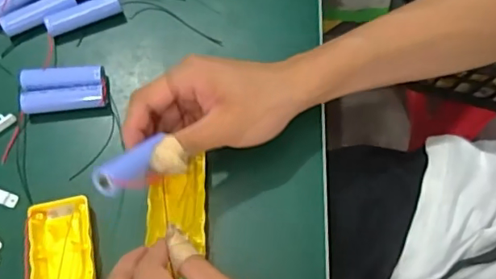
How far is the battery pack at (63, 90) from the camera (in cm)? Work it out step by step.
Opposite edges: (19, 93), (107, 87)
Actual size ≈ 7.2 cm
Apparent size = √((107 − 19)² + (93 − 87)²) = 88 px
Focal length ≈ 510 px
Distance from the camera = focal length × actual size ÷ apparent size = 510 × 7.2 ÷ 88 = 41.7 cm
